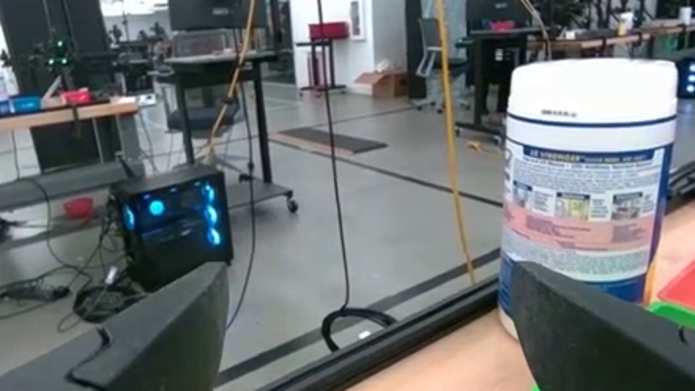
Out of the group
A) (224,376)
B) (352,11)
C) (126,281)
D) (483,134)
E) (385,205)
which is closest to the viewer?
(224,376)

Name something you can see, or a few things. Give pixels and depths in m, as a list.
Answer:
- white tub (593,193): 0.334 m

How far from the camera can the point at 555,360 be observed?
91 millimetres

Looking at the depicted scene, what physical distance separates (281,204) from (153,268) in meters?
0.960

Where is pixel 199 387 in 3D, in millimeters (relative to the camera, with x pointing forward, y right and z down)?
(88, -26, 33)

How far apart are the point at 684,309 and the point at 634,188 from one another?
3.44 inches

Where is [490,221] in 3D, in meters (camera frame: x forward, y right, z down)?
(2.334, 0.641, 0.116)

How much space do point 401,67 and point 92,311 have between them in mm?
4203

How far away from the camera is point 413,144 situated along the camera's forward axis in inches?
147.44

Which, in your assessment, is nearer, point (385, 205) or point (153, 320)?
point (153, 320)

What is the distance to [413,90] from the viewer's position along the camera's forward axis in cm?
516.4

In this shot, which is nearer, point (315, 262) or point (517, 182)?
point (517, 182)

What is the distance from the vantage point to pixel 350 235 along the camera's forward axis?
234.9cm

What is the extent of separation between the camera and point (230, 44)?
238.2 centimetres

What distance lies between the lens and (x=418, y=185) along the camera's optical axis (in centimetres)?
294.1

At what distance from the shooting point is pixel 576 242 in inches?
13.75

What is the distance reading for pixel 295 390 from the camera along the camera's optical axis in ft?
1.088

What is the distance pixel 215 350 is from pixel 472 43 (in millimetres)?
3864
